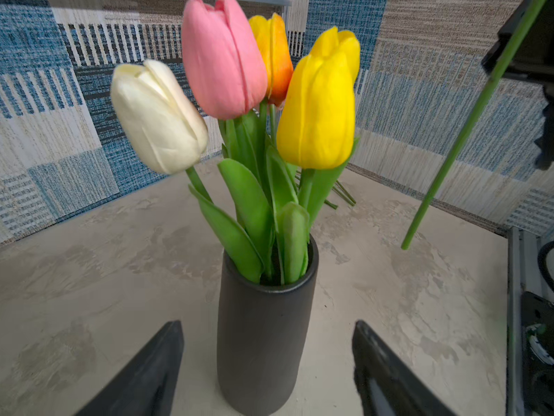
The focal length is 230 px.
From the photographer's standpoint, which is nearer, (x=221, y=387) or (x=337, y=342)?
(x=221, y=387)

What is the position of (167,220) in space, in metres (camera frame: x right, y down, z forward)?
(-0.234, 0.024, 0.486)

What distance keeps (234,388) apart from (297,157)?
24.2 cm

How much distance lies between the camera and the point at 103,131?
0.48 meters

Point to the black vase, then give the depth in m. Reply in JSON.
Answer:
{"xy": [261, 342], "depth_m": 0.181}

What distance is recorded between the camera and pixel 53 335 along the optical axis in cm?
30.7

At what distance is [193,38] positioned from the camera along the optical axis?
0.09 meters

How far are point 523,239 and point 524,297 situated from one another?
0.20 m

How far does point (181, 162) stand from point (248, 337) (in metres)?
0.14

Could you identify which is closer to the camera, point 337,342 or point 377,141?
point 337,342

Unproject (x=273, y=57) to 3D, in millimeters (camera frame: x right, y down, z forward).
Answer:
(-2, -76, 124)

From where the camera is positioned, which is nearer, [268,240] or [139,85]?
[139,85]

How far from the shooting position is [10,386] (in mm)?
263

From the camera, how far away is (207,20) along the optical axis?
0.09 m

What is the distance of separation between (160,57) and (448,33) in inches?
24.61

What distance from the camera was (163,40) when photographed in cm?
49.2

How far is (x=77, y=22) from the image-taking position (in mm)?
376

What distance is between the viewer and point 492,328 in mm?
384
